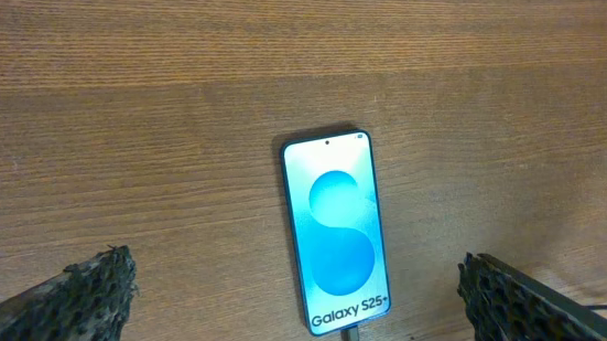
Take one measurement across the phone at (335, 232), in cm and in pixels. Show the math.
Real size ~ 7.4 cm
Edges: (294, 239), (380, 226)
Apparent size = sqrt((380 - 294)**2 + (239 - 226)**2) = 87 px
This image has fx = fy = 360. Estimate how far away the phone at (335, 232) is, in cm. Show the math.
Depth = focal length * real size / apparent size = 360 * 7.4 / 87 = 30.6 cm
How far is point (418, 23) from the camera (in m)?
0.317
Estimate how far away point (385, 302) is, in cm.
30.4
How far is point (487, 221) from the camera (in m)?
0.349
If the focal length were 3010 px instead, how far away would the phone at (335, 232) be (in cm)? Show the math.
Depth = focal length * real size / apparent size = 3010 * 7.4 / 87 = 256.0 cm
